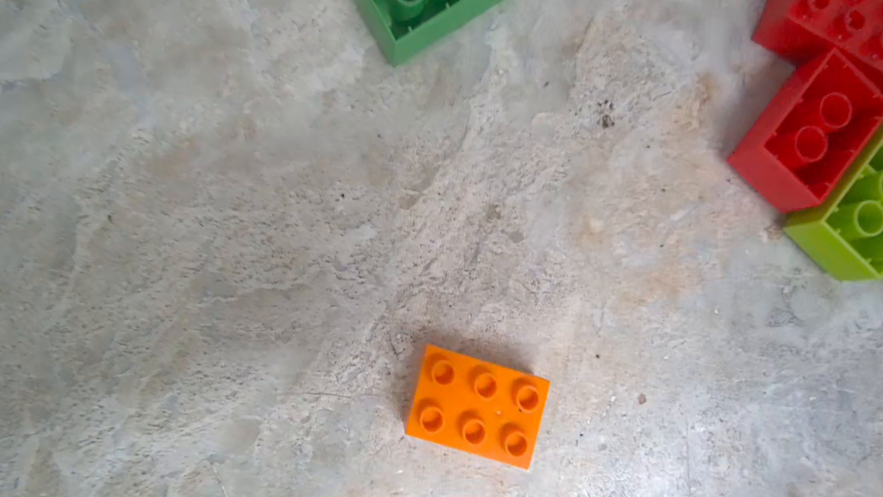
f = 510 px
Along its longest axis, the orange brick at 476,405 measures 47 mm.
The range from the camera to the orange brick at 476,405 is 184 mm.
